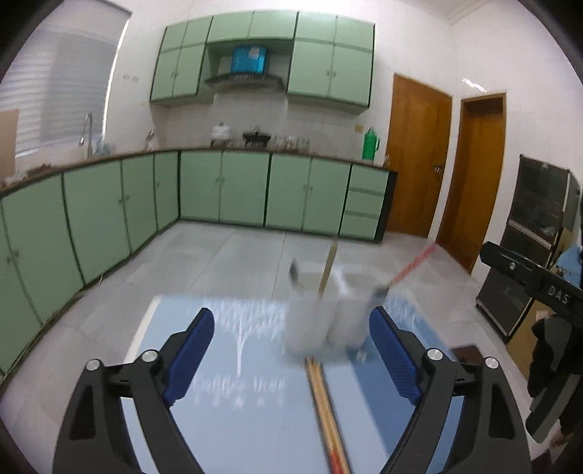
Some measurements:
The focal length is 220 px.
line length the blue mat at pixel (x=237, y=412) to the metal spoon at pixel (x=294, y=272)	0.22 m
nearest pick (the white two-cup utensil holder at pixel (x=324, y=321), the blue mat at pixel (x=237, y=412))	the blue mat
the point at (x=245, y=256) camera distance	1.71 m
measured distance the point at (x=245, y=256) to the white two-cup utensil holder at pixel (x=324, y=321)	1.45 m
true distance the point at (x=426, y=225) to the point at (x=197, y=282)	2.85 m
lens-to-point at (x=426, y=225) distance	2.67 m
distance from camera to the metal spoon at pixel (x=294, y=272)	0.33 m
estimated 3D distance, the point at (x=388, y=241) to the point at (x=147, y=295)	2.36 m
